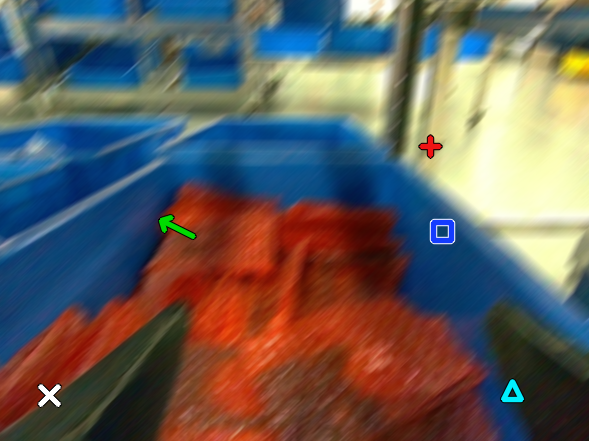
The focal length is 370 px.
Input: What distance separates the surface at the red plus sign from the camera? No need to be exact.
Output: 78 cm
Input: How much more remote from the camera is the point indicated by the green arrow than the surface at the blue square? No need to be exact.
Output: 14 cm
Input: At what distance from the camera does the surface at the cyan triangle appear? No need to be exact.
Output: 9 cm
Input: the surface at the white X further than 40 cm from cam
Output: no
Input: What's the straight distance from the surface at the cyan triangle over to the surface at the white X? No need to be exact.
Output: 23 cm
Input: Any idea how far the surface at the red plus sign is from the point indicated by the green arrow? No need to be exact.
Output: 58 cm
